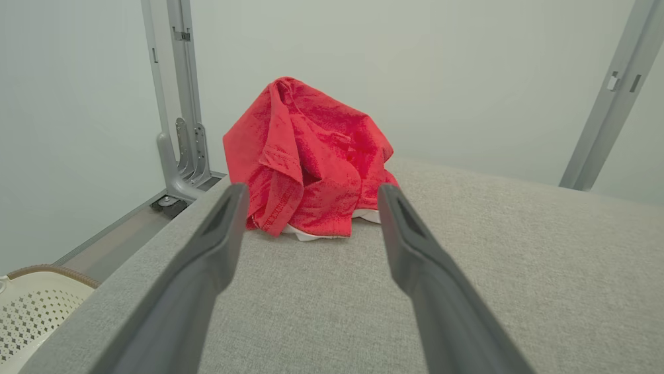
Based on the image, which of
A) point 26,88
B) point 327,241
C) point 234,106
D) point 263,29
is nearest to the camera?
point 327,241

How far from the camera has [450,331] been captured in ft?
0.226

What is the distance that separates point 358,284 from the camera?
0.888 feet

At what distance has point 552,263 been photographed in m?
0.309

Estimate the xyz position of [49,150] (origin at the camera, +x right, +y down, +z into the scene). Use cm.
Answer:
(-47.4, -6.1, 49.2)

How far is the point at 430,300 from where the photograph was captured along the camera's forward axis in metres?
0.076

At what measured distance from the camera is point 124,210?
0.682 metres

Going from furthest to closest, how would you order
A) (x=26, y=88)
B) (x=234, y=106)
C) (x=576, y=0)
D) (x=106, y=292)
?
1. (x=234, y=106)
2. (x=576, y=0)
3. (x=26, y=88)
4. (x=106, y=292)

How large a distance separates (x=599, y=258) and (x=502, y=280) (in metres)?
0.114

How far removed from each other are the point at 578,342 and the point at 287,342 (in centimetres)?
20.8

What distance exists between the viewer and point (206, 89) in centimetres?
77.5

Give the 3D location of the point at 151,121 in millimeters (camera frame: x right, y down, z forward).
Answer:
(-415, -151, 707)

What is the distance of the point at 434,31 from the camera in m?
0.630

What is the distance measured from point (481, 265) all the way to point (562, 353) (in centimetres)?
8.5

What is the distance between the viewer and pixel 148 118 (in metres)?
0.693

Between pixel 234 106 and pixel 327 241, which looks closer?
pixel 327 241

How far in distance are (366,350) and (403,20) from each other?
601 mm

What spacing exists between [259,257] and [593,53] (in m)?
0.697

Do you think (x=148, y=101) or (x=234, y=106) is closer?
(x=148, y=101)

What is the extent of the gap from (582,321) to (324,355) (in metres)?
0.200

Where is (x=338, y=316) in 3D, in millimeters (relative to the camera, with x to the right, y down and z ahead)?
(4, 97, 244)

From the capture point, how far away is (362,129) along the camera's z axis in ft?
1.184
